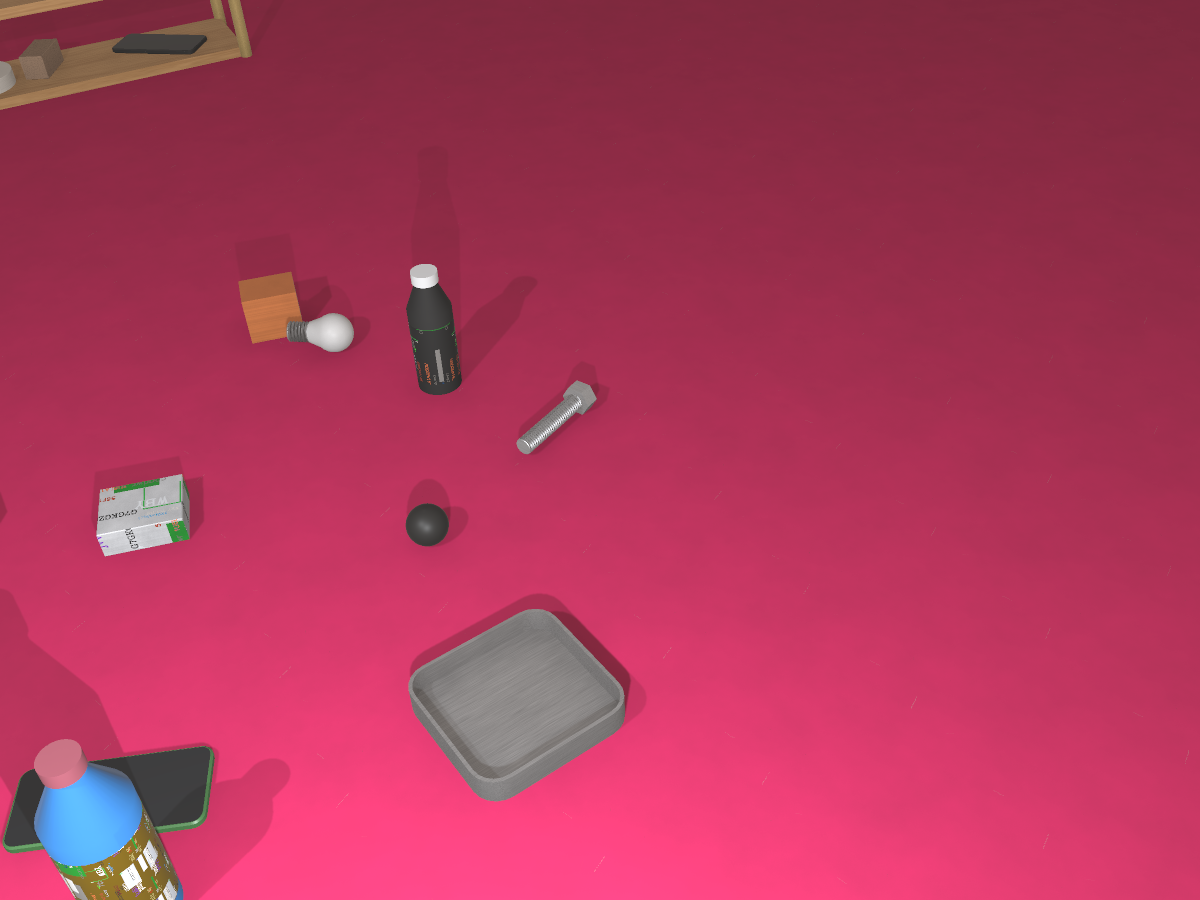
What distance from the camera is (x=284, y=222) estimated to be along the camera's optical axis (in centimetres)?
171.8

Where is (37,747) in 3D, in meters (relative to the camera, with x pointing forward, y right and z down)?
(1.024, -0.482, 0.255)

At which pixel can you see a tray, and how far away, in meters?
(516,703), 1.038 meters

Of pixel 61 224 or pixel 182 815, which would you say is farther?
pixel 61 224

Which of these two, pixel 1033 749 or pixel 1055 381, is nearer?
pixel 1033 749

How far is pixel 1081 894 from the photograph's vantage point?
0.888 m

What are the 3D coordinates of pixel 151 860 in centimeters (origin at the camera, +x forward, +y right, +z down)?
(85.4, -32.1, 29.4)

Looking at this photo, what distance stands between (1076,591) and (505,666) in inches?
21.15

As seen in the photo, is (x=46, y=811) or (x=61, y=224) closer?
(x=46, y=811)

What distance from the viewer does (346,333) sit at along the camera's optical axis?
1439 mm

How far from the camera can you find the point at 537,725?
1.019 meters

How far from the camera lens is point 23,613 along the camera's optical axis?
1145 millimetres

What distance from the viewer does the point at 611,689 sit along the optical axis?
1.034 m

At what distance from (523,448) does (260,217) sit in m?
0.692

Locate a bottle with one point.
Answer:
[99,830]

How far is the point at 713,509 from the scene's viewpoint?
48.14 inches

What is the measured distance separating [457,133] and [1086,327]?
39.94 inches

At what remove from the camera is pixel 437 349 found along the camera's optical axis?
4.423 feet

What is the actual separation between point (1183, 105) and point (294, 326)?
4.723 ft
